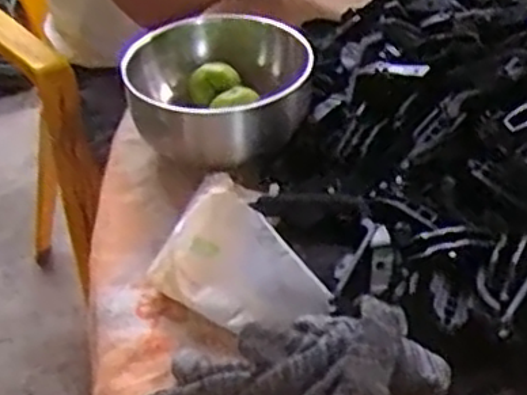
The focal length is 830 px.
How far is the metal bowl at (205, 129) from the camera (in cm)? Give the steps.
Edges: (119, 68), (313, 68)
Actual size ≈ 13.4 cm
Size in pixels = 313 - 119 = 194 px
Depth = focal length * actual size / size in pixels = 830 * 13.4 / 194 = 57.3 cm
